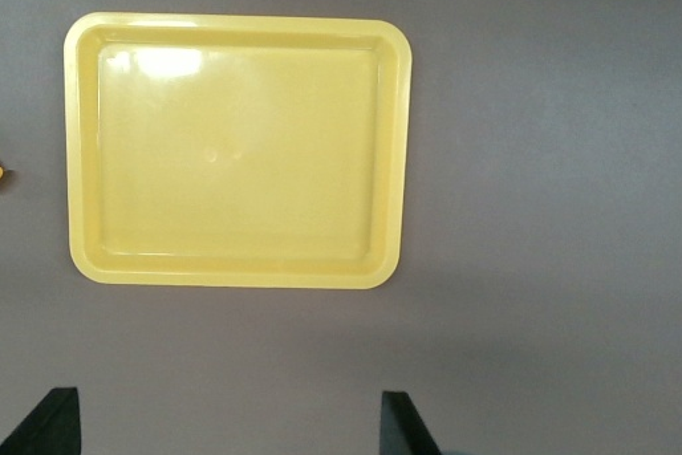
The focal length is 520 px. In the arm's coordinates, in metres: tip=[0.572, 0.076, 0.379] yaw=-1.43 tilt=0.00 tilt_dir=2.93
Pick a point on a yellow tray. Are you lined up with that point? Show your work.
Yellow tray: pixel (236, 143)
Going straight down, the gripper lands at: (255, 229)
Gap right in the picture ≈ -0.018 m
Gap up in the picture ≈ 0.089 m
Picture right, in the arm's axes = (cos(yaw), sin(yaw)) = (cos(-1.43), sin(-1.43)) = (0.140, -0.990)
Picture up, in the arm's axes = (-sin(yaw), cos(yaw)) = (0.990, 0.140)
Move = gap right · picture right + gap up · picture up = -0.018 · (0.140, -0.990) + 0.089 · (0.990, 0.140) = (0.086, 0.030) m
New position = tip + move = (0.572, 0.076) + (0.086, 0.030) = (0.658, 0.106) m
Length of the move = √(0.086² + 0.030²) = 0.091 m
Lined up (within 0.02 m)? 0.091 ≥ 0.02, so no
